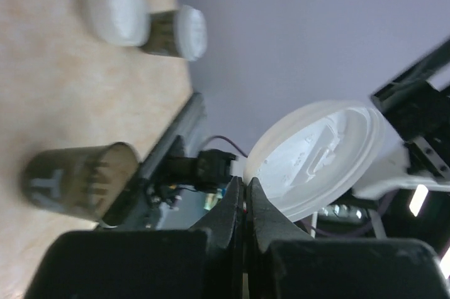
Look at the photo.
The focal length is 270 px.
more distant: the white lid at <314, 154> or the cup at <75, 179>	cup
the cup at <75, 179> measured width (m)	0.067
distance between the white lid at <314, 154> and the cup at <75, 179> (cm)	21.5
